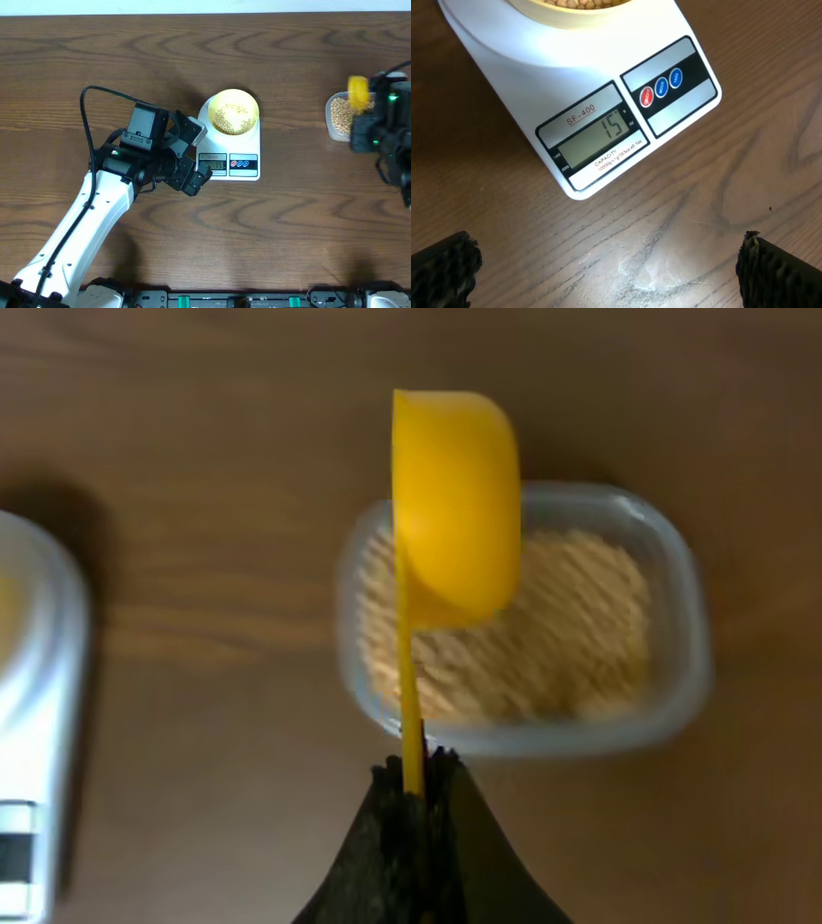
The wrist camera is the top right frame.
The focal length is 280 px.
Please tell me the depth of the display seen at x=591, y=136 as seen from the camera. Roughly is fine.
20 centimeters
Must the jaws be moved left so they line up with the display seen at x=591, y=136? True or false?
true
